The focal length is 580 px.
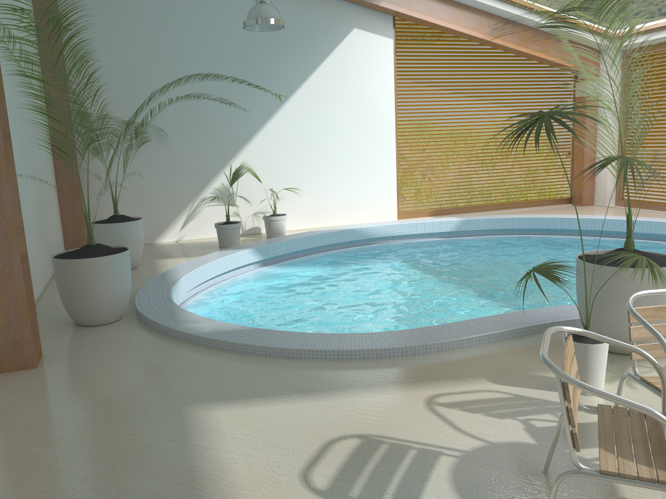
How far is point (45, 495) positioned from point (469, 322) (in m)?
3.13

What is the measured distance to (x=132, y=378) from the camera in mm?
3963

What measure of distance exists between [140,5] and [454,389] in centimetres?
793

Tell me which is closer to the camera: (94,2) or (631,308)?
(631,308)

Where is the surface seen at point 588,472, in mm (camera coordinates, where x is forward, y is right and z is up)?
(2041, 903, -788)

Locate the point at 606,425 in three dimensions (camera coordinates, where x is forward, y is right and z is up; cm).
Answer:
(235, 111, -72)

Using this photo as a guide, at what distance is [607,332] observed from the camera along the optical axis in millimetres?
3948

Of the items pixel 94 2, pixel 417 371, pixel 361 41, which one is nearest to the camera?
pixel 417 371

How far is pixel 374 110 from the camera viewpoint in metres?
10.3

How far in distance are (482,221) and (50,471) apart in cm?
856

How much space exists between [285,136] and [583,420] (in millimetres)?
7676

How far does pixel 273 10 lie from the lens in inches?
268

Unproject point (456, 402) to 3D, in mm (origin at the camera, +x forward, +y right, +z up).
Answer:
(3394, 729, -901)

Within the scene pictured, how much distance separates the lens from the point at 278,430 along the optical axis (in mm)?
3157

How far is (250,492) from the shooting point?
261 cm

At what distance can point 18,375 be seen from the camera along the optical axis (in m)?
4.10

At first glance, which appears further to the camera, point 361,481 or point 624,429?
point 361,481

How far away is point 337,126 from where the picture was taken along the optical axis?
10.2 m

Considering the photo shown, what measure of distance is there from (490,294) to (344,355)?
300 cm

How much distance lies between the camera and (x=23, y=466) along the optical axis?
9.54 ft

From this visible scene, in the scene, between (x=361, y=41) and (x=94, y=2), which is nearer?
(x=94, y=2)

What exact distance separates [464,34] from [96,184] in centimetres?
687

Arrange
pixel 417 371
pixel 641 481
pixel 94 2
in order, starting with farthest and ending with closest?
pixel 94 2, pixel 417 371, pixel 641 481
